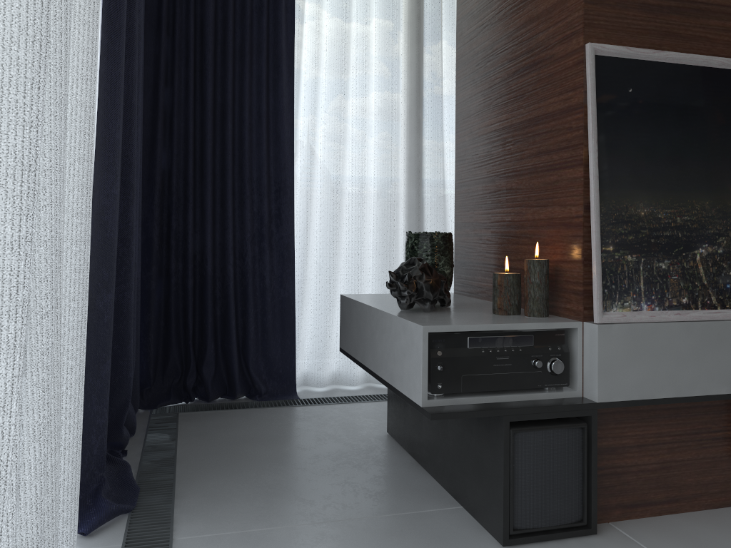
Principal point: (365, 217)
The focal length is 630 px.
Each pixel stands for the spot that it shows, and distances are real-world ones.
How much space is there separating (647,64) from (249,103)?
167cm

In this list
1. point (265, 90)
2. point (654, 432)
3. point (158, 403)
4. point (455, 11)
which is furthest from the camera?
point (455, 11)

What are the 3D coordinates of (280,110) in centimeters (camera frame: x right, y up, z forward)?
(-38, 48, 280)

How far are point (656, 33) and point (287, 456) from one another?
1.66 metres

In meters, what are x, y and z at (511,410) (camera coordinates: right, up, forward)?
(0.34, -0.45, 1.46)

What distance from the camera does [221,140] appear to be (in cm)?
277

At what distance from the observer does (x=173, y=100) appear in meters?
2.67

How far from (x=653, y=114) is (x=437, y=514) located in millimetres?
1173

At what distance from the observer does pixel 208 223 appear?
2.66 m

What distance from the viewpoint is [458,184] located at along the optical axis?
2.32m

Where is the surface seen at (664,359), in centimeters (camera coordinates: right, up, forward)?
(75, -35, 157)

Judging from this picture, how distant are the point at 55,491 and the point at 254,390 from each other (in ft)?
5.58

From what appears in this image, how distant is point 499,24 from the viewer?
2.04 metres

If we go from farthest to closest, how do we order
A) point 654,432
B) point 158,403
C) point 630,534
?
point 158,403 > point 654,432 > point 630,534

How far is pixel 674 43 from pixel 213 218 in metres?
1.86

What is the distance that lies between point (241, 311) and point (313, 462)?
0.96 metres

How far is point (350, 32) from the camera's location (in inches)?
117

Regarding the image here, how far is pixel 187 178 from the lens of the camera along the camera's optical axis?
105 inches

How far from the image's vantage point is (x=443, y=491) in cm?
176

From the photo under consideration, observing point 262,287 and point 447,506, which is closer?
point 447,506

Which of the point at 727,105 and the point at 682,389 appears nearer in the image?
the point at 682,389

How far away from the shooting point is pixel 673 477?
5.38ft

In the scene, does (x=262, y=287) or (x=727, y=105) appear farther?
(x=262, y=287)
